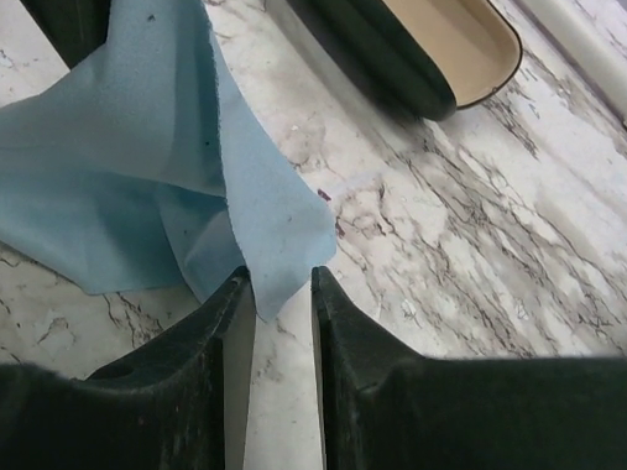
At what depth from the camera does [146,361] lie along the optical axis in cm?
7.8

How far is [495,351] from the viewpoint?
22.6 centimetres

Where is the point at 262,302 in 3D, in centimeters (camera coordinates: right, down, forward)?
(-1.6, 2.1, 15.3)

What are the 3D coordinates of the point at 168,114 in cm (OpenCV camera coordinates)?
(-3.3, -2.7, 10.8)

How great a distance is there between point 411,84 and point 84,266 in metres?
0.164

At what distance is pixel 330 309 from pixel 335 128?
0.517ft

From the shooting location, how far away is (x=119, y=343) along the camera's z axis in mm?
157

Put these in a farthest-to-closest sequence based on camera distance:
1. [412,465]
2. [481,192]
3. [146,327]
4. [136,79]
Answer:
[481,192] > [146,327] > [136,79] > [412,465]

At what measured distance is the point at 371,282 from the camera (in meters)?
0.213

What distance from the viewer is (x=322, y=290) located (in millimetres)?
120

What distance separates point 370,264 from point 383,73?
0.326ft

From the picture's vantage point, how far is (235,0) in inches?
10.08

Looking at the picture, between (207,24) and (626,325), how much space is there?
0.928ft

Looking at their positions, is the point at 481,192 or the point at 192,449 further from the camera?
the point at 481,192

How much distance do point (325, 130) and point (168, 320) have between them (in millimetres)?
124

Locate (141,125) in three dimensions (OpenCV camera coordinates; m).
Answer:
(-0.039, -0.025, 0.106)

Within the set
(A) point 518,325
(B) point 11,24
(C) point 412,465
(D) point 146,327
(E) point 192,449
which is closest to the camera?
(C) point 412,465

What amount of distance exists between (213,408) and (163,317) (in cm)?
8.6

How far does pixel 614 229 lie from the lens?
31.5 centimetres

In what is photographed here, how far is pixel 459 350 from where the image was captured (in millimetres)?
217

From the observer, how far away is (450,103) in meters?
0.231

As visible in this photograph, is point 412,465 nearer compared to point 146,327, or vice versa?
point 412,465

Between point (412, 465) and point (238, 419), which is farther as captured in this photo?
point (238, 419)
